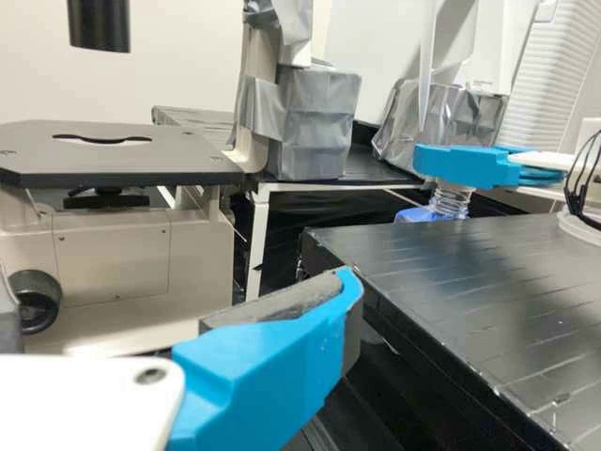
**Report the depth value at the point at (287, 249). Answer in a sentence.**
That's 646 mm.

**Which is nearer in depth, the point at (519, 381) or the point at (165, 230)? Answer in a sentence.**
The closer one is the point at (519, 381).

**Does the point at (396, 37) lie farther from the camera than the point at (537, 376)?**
yes

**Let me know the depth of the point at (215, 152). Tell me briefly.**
Depth: 393 mm.

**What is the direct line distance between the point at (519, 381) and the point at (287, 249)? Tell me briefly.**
roughly 480 mm

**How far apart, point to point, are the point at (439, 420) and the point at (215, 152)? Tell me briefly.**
Roughly 290 mm.

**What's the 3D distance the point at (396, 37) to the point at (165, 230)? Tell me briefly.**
About 463 mm, straight-line.

